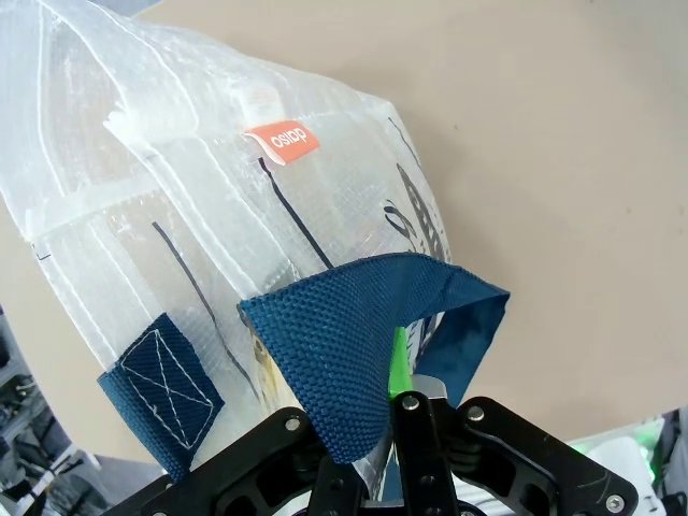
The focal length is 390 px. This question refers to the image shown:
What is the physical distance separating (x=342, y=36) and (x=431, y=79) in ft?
0.304

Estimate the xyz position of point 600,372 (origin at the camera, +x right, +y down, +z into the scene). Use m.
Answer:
(0.286, 0.112, 0.352)

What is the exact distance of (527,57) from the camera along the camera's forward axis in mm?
290

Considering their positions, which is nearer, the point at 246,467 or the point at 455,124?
the point at 246,467

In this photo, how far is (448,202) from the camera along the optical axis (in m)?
0.345

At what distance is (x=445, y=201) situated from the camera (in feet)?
1.132

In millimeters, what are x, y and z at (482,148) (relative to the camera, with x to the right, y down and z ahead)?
(129, -108, 324)

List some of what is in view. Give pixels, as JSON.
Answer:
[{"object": "navy strap", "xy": [344, 324]}]

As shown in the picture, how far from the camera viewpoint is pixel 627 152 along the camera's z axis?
0.290 meters

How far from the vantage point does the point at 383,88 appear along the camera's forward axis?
328mm

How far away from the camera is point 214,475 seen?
0.281 feet

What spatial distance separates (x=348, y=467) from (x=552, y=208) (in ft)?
1.064

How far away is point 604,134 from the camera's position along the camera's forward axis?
29.2cm

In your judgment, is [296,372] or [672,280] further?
[672,280]

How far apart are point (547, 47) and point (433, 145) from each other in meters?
0.150

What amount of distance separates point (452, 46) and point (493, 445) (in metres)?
0.331

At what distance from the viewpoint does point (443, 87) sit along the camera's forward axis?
1.039ft
